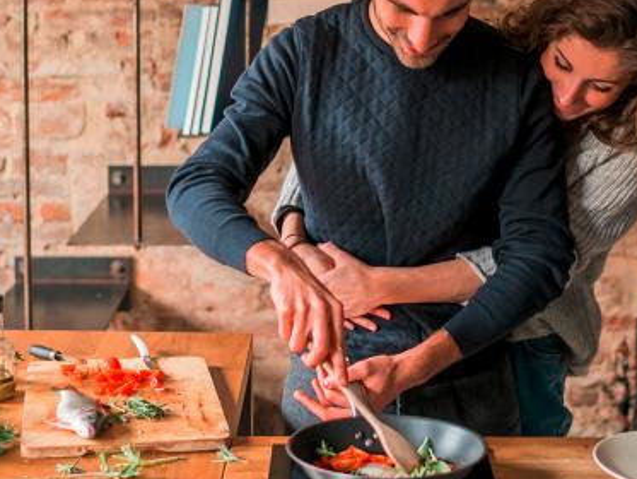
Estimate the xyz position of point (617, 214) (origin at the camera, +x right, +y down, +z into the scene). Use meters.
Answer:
(0.48, -0.04, 2.24)

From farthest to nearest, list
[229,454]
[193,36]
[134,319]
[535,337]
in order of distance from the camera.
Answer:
[134,319]
[193,36]
[535,337]
[229,454]

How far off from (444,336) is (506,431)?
1.00 ft

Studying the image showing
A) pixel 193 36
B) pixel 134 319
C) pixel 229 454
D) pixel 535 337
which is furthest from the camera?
pixel 134 319

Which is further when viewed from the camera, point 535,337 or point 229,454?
point 535,337

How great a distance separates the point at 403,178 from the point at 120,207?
2244mm

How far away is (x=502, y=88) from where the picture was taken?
85.5 inches

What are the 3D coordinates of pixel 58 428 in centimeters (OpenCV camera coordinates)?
(-37, 27, 202)

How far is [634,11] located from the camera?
210 cm

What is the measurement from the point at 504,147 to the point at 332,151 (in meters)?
0.27

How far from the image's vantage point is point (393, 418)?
6.18ft

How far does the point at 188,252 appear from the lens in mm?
4453

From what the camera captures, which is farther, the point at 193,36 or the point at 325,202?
the point at 193,36

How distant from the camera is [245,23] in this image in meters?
3.48

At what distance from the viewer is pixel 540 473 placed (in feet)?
6.13

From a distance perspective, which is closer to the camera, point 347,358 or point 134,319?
point 347,358

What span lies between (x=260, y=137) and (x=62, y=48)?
232 centimetres

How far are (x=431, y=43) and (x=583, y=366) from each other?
701 millimetres

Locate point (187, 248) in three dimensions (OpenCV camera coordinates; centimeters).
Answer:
(-41, 3, 442)

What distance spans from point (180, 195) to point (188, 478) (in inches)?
18.4

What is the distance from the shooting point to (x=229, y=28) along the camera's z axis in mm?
3490

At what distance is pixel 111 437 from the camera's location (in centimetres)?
201

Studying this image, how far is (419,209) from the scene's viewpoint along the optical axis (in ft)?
7.13
